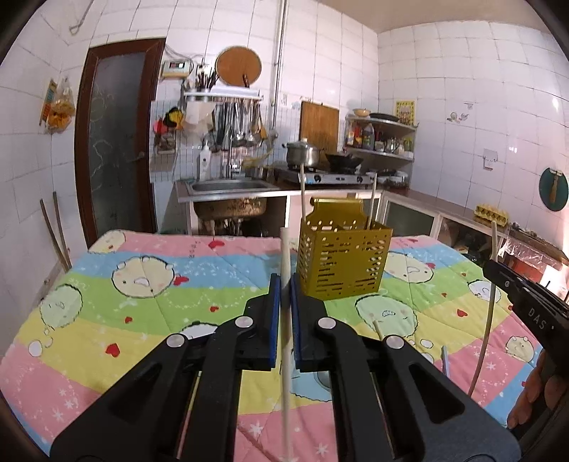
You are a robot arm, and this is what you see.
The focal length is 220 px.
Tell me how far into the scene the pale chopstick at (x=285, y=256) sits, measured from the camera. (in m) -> Approximately 0.133 m.
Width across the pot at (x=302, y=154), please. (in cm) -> Approximately 23.1 cm.
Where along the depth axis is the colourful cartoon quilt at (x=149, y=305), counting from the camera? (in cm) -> Approximately 29.4 cm.
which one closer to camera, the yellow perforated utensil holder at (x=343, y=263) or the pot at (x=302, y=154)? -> The yellow perforated utensil holder.
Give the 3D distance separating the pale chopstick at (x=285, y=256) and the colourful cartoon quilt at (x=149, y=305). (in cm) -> Approximately 29.4 cm.
